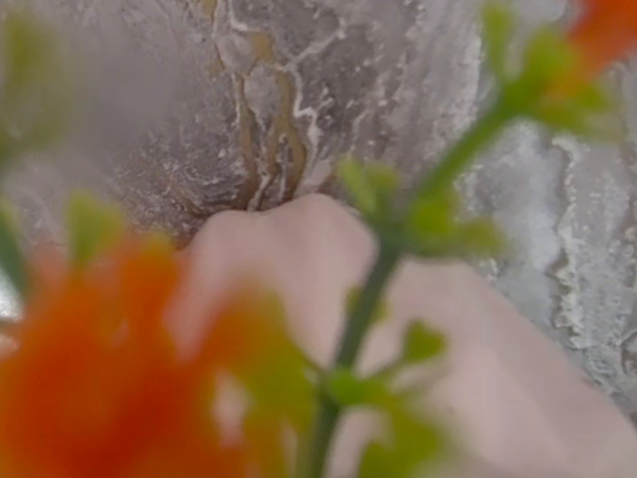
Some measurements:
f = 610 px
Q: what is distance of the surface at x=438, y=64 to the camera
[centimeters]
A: 15.0
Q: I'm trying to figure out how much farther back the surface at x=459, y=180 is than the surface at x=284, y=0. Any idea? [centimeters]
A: 3.4
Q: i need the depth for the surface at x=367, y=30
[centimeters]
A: 14.0
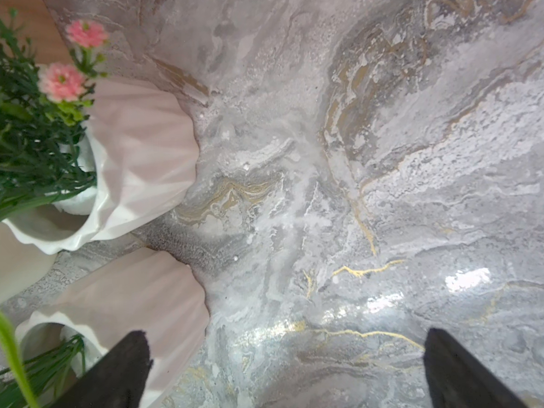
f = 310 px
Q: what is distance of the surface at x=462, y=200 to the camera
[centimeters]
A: 17.4
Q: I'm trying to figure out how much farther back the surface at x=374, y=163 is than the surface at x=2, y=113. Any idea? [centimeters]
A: 7.3
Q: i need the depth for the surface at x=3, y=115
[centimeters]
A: 11.1
